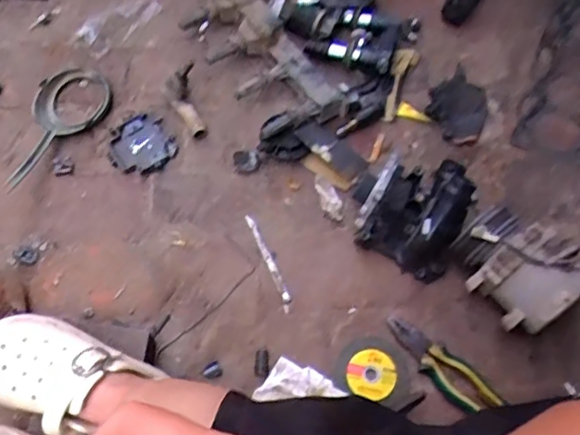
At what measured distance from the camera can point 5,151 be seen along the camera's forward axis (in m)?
0.87

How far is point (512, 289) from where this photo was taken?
76.2 cm

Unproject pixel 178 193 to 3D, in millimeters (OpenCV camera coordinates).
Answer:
(-163, -34, 856)

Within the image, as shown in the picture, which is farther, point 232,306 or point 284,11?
point 284,11

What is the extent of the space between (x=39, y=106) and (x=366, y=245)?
53.3 centimetres

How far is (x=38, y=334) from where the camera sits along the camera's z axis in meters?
0.66

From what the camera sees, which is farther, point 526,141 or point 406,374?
point 526,141

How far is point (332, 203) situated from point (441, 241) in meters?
0.17

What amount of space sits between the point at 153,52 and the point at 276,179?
284 millimetres

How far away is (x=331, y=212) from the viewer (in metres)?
0.86

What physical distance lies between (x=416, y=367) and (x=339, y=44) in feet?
1.62

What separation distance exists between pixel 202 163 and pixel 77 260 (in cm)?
22.4

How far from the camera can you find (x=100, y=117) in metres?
0.90

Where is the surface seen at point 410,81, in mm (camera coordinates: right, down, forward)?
(191, -215, 931)

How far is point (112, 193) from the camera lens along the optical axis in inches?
33.75

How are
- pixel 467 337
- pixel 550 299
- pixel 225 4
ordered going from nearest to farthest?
1. pixel 550 299
2. pixel 467 337
3. pixel 225 4

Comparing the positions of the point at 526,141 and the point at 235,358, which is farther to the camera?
the point at 526,141

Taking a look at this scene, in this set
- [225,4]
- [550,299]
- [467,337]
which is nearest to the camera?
[550,299]

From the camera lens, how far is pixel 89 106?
0.90 meters

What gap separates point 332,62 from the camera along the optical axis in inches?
36.15

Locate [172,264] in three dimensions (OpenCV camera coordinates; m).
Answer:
(-0.166, 0.068, 0.835)

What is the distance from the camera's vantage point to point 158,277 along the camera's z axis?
828 mm

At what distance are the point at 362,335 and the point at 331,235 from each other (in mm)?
149
